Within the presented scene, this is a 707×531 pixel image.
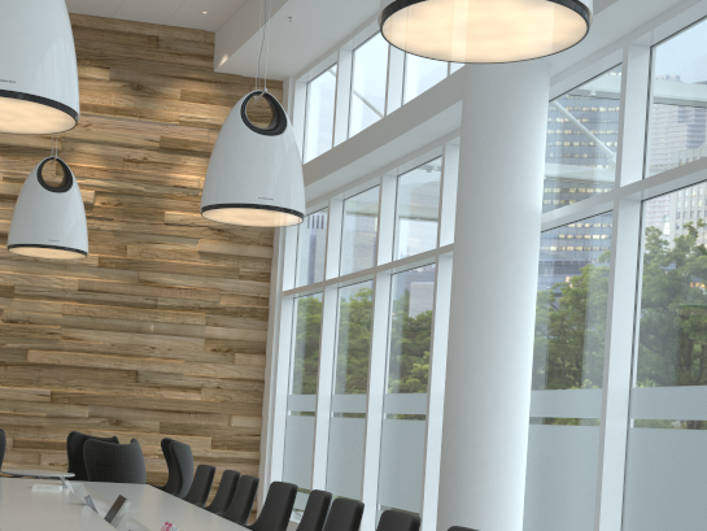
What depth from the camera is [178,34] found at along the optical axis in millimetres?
16040

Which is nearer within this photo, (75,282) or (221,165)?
(221,165)

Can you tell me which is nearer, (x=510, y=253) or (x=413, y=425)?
(x=510, y=253)

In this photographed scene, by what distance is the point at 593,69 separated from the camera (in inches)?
361

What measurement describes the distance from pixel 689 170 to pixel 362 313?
6.36 m

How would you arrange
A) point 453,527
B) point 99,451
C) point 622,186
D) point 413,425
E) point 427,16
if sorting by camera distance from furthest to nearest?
point 413,425 → point 99,451 → point 622,186 → point 453,527 → point 427,16

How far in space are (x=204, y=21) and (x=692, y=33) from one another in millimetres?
8933

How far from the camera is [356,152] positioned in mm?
12795

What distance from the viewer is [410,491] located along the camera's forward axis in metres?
11.8

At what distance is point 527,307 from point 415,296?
10.9ft

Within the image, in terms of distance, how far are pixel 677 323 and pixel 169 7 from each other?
9.53m

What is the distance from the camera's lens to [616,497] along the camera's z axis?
8173mm

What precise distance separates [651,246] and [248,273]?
8460mm

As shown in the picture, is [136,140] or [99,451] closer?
[99,451]

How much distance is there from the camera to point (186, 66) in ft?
52.6

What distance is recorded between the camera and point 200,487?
1034 cm

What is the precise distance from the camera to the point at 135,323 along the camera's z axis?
1541 centimetres

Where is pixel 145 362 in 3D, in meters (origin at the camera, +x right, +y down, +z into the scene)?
(-2.80, 1.30, 15.36)

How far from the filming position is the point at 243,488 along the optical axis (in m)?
8.85

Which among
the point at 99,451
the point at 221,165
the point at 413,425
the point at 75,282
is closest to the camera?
the point at 221,165

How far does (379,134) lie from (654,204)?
4391 mm

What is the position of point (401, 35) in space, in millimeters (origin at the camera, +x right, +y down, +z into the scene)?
(197, -975, 5163)

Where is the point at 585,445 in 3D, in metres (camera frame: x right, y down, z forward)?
(1.74, 1.36, 8.76)
